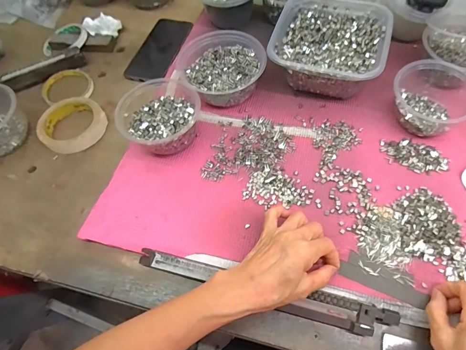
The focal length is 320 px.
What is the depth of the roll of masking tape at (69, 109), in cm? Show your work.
Opposite edges: (36, 124), (107, 124)
Physical size ~ 11.5 cm
Size in pixels = 107 - 36 = 71 px
Depth = focal length * physical size / size in pixels = 320 * 11.5 / 71 = 51.8 cm
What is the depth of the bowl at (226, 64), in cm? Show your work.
Opposite edges: (174, 68), (265, 67)
Physical size ~ 14.9 cm
Size in pixels = sqrt((265 - 174)**2 + (68 - 67)**2) = 91 px
Depth = focal length * physical size / size in pixels = 320 * 14.9 / 91 = 52.4 cm
